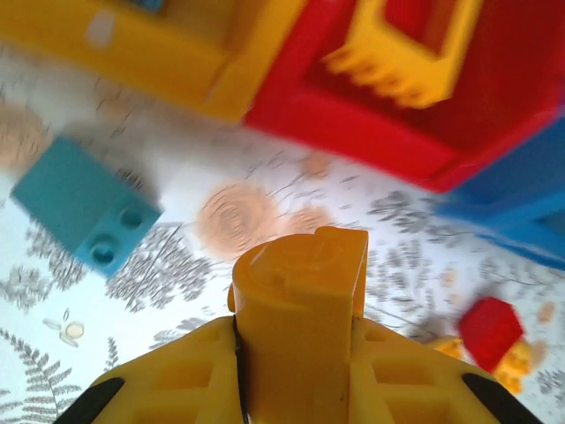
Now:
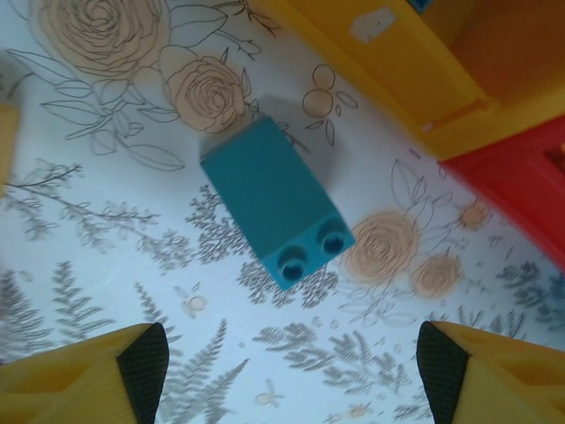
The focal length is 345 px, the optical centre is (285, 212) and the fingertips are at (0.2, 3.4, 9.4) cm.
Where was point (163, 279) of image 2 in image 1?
[28, 317]
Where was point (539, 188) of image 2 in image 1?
[317, 111]
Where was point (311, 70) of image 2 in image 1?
[92, 86]
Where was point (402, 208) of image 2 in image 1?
[239, 179]
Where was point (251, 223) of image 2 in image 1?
[61, 228]
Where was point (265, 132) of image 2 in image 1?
[59, 151]
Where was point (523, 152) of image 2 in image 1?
[286, 85]
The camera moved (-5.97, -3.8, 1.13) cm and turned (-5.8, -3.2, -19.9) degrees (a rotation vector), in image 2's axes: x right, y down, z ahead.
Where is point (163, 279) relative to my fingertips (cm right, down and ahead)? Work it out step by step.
Match in image 1: (28, 317)
Lens distortion: small
Without the rotation = (28, 317) rotated by (5.8, 3.2, 19.9) degrees = (46, 192)
Shift in x = 46 - 163 = -117 px
Pixels from centre = 46 - 285 = -239 px
Depth = (focal length · move right - pixels from centre · move ahead) / shift = (345 · (-5.97) - (-239) · 1.13) / (-117) = (-2059.65 - (-270.07)) / (-117) = -1789.58 / (-117) = 15.3 cm
Right of the camera = (x - centre x) · depth / focal length = (163 - 285) · 15.3 / 345 = -5.4 cm
Down from the camera = (y - centre y) · depth / focal length = (279 - 212) · 15.3 / 345 = 3.0 cm
From the fingertips = (right, down, depth) - fingertips = (-5.4, 3.0, 15.3) - (0.2, 3.4, 9.4) = (-5.6, -0.4, 5.9) cm
Between the fingers? no
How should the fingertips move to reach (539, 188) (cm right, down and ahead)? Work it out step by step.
Match in image 1: (317, 111)
Lens distortion: small
Without the rotation = (317, 111) rotated by (5.8, 3.2, 19.9) degrees = (378, 93)
Shift in x = 378 - 539 = -161 px
Pixels from centre = 378 - 285 = 93 px
Depth = (focal length · move right - pixels from centre · move ahead) / shift = (345 · (-5.97) - 93 · 1.13) / (-161) = (-2059.65 - 105.09) / (-161) = -2164.74 / (-161) = 13.4 cm
Right of the camera = (x - centre x) · depth / focal length = (539 - 285) · 13.4 / 345 = 9.9 cm
Down from the camera = (y - centre y) · depth / focal length = (188 - 212) · 13.4 / 345 = -0.9 cm
From the fingertips = (right, down, depth) - fingertips = (9.9, -0.9, 13.4) - (0.2, 3.4, 9.4) = (9.7, -4.3, 4.0) cm
Between the fingers? no
